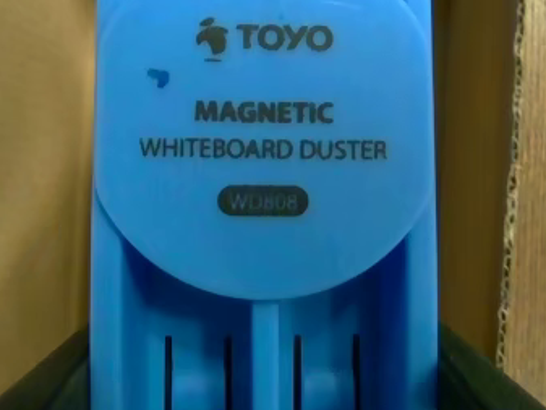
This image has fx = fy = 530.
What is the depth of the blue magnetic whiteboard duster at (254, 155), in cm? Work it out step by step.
Real span ≈ 4.7 cm
Edge pixels: (96, 155), (433, 155)
Span in pixels = 433 − 96 = 337 px
Distance from the camera = focal length × real span ÷ span in pixels = 530 × 4.7 ÷ 337 = 7.4 cm
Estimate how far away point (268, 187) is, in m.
0.073
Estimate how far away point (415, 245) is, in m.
0.077
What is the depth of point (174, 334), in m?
0.084
